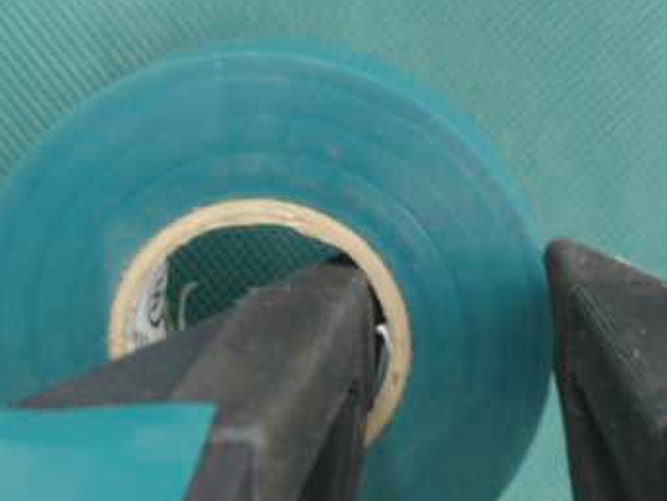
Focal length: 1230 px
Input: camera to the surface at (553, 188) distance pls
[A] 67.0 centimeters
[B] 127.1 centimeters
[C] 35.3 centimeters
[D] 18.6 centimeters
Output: D
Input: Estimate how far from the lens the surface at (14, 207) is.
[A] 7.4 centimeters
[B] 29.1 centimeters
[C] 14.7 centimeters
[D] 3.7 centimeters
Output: C
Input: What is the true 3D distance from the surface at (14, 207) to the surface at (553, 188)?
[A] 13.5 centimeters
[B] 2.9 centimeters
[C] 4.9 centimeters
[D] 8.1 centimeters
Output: D
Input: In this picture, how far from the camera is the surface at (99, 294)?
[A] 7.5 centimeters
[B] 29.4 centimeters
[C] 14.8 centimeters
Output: C
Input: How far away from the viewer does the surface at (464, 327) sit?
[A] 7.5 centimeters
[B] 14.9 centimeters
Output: B
